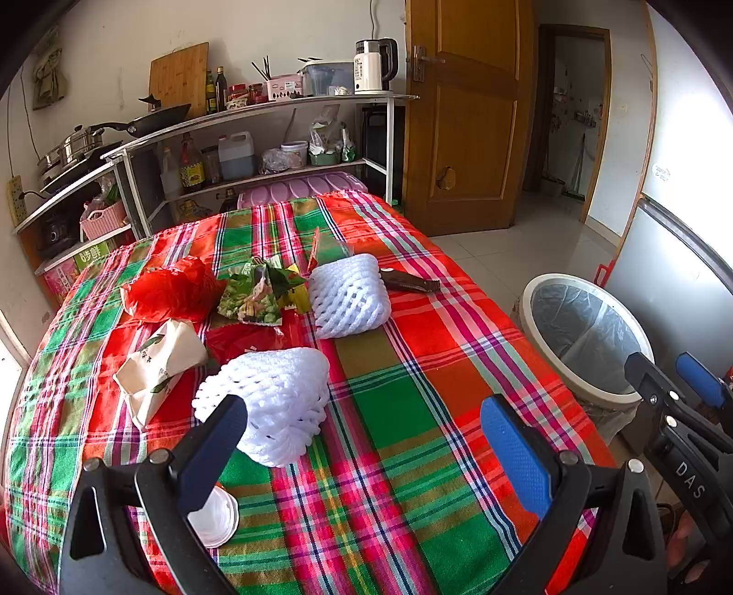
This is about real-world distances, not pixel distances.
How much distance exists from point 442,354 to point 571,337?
1.227 feet

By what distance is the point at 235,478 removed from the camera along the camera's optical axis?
13.6 centimetres

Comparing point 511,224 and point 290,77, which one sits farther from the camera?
point 511,224

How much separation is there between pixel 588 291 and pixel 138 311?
571 millimetres

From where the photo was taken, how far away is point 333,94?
895 millimetres

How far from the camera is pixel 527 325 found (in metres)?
0.294

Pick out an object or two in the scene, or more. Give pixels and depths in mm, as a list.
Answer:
- metal shelf rack [257,137]: 1089 mm
- beige paper pack [156,366]: 154 mm
- plaid tablecloth [412,412]: 172 mm
- dark wrapper [408,281]: 257 mm
- green snack wrapper [254,297]: 187 mm
- red plastic bag [170,290]: 172 mm

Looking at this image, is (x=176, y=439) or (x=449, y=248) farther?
(x=449, y=248)

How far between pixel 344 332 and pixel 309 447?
86 millimetres

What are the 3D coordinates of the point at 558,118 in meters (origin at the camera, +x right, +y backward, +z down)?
(2.113, -1.926, -2.122)

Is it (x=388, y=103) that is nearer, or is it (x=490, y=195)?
(x=388, y=103)

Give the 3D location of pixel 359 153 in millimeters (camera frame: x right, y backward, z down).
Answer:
(-14, -1243, -804)

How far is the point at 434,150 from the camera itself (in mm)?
1101

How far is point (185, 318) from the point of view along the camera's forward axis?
0.199 m

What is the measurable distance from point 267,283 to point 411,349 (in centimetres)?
11.7

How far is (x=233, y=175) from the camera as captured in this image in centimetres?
106.1

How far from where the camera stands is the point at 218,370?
0.636 feet

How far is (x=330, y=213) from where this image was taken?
1.307 ft
